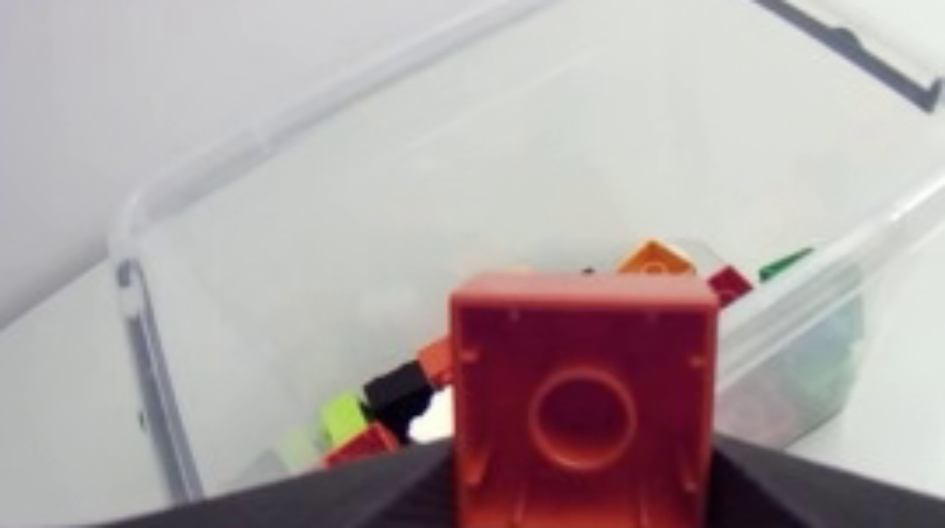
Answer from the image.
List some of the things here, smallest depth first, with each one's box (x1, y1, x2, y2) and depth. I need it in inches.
- green block: [318, 392, 368, 451]; 14.2 in
- black block: [360, 360, 434, 441]; 14.3 in

